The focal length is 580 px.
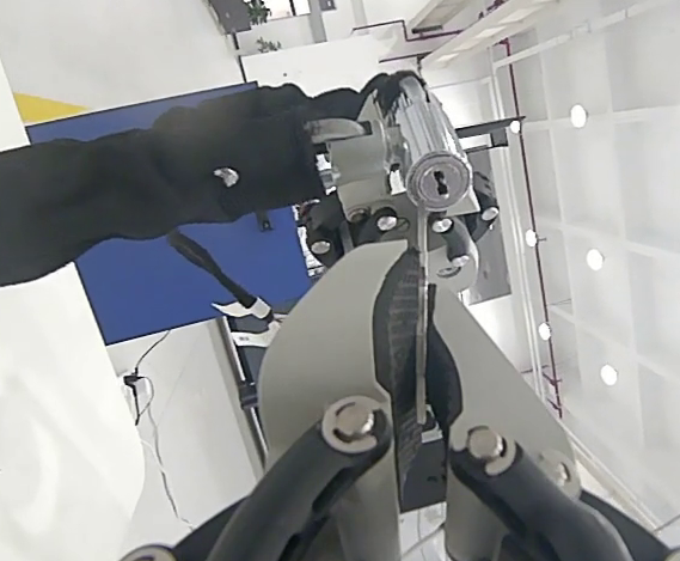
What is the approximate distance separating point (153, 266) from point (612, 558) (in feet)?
3.526

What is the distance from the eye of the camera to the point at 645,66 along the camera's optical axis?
3.992 meters

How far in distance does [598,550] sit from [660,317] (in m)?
5.037

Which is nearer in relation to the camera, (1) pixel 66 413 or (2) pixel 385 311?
(2) pixel 385 311

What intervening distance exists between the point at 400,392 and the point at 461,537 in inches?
1.21

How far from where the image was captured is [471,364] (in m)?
0.103

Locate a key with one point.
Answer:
(422, 237)

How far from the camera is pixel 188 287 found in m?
1.094

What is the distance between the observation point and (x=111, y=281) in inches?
42.26

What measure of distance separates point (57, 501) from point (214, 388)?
3.254m

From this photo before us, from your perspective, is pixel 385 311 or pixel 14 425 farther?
pixel 14 425

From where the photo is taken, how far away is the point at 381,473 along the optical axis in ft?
0.288

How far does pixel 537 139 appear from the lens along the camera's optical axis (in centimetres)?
572.4

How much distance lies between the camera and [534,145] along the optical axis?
5.793 m

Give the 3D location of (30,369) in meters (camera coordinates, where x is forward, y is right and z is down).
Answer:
(0.463, -0.233, 0.067)

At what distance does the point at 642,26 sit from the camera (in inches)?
156.38

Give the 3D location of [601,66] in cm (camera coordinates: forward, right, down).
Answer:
(450.3, 215.8, -178.8)
